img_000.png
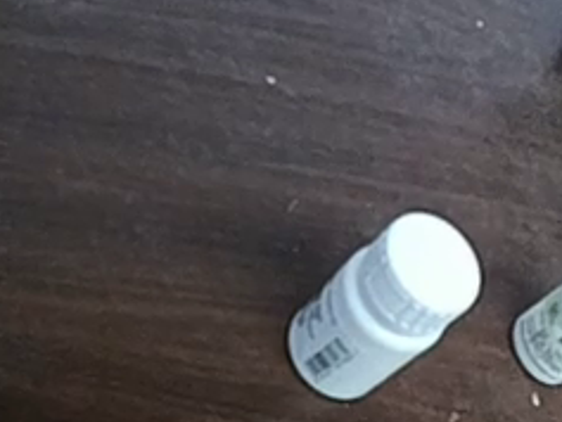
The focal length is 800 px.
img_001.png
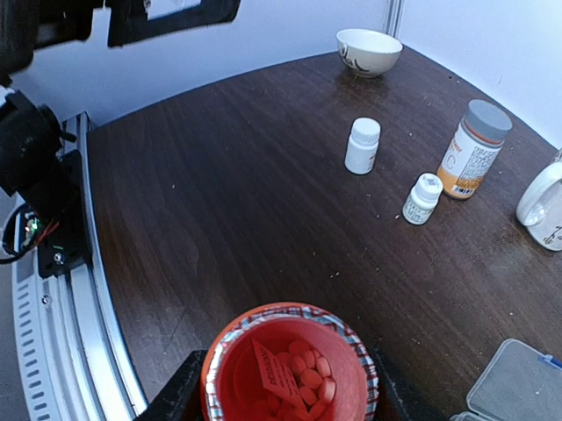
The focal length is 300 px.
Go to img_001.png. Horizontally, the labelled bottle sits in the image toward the right.
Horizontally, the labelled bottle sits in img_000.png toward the right.
